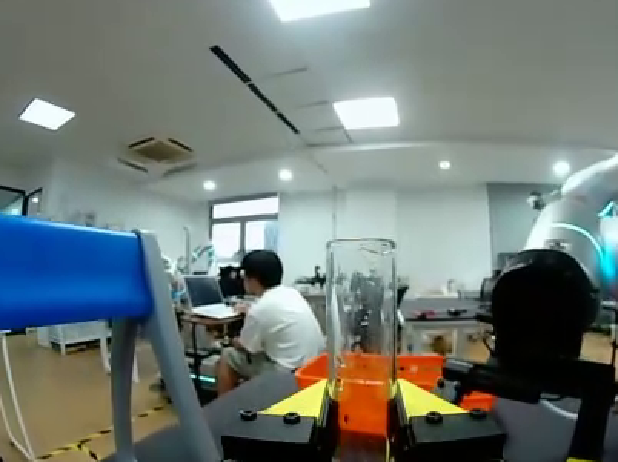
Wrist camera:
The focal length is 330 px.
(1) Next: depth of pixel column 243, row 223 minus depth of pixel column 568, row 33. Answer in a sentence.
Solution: Relative to the camera, pixel column 243, row 223 is deeper than pixel column 568, row 33 by 454 cm.
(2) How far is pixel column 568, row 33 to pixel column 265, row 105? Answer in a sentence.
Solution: The Euclidean distance from pixel column 568, row 33 to pixel column 265, row 105 measures 274 cm.
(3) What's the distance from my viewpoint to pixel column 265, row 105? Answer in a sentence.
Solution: The camera's distance to pixel column 265, row 105 comes out to 306 cm.
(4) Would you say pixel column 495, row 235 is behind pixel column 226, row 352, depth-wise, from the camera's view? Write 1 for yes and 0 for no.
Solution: 1
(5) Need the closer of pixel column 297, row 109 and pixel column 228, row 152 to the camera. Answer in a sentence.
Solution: In the comparison between pixel column 297, row 109 and pixel column 228, row 152, the closer to the camera is pixel column 297, row 109.
